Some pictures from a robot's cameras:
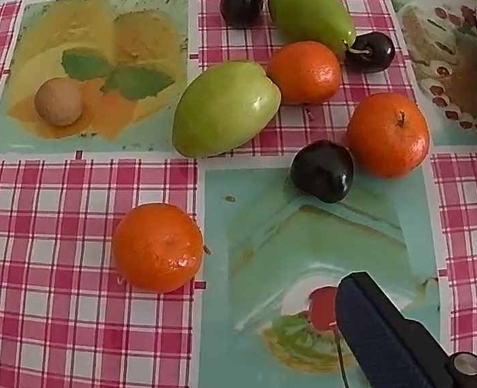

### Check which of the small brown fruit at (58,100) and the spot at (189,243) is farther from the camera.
the small brown fruit at (58,100)

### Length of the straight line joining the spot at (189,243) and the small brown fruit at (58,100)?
10.0 centimeters

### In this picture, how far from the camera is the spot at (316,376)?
16.9 centimeters

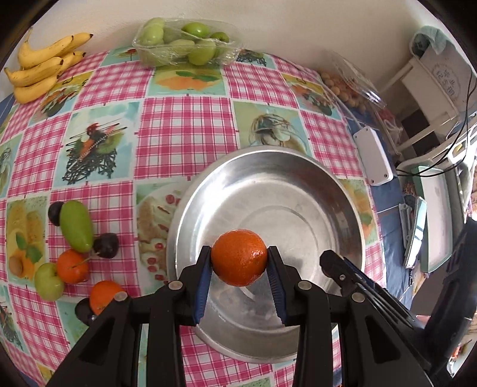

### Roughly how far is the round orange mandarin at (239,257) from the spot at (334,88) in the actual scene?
44.9 centimeters

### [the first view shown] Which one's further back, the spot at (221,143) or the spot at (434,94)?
the spot at (434,94)

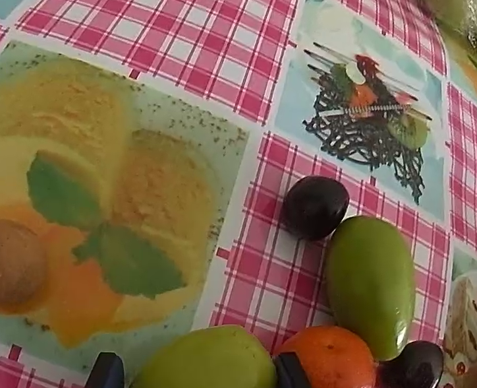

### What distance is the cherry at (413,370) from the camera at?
14.8 centimeters

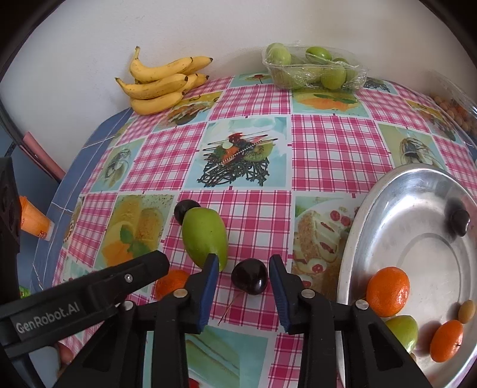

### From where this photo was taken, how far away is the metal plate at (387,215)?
12.5 centimeters

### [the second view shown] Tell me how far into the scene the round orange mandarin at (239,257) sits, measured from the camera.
9.9 centimeters

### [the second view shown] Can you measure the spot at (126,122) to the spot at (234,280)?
21.8 centimeters

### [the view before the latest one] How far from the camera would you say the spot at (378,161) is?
20.3 centimeters

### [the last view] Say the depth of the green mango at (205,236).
13.2 centimeters

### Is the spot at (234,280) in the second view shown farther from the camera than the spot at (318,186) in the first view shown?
no

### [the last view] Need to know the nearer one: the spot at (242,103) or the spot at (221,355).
the spot at (221,355)

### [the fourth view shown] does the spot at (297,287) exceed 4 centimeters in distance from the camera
yes

